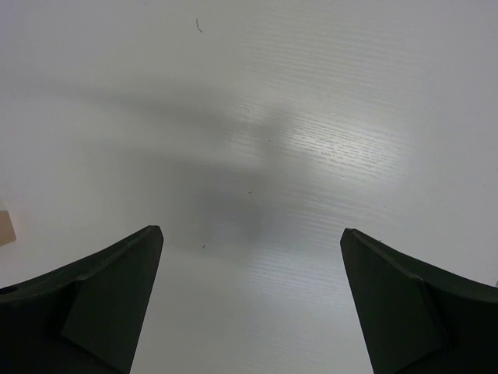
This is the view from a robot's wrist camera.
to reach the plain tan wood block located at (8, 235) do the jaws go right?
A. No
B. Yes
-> A
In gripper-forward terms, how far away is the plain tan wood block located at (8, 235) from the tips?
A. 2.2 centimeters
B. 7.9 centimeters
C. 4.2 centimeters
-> B
